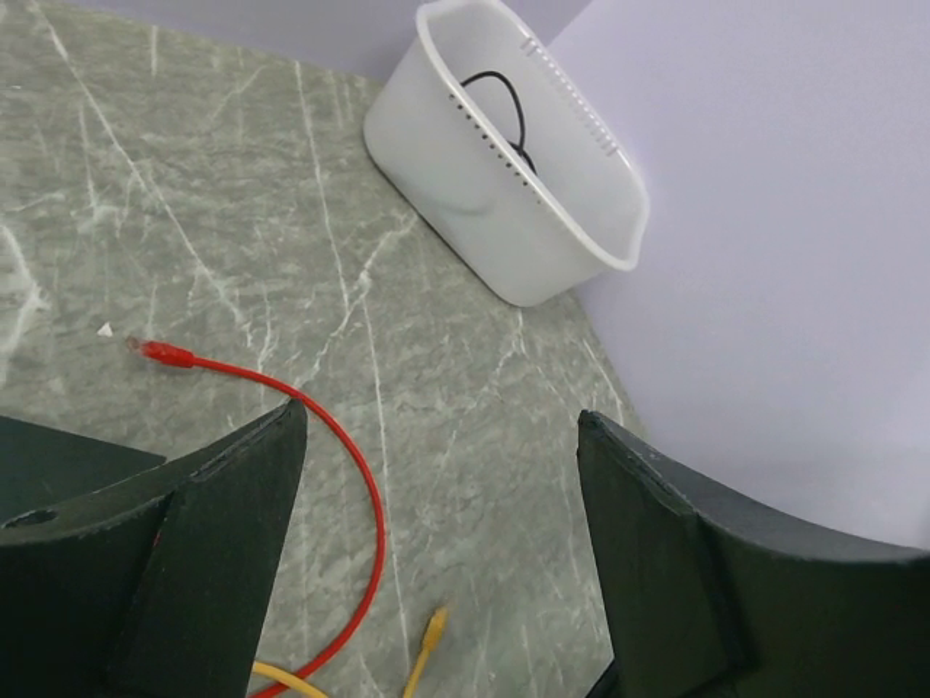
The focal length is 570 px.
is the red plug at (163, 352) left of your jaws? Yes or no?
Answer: Yes.
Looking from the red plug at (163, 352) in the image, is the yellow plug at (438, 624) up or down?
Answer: down
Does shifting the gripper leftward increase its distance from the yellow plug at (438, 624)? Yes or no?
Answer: No.
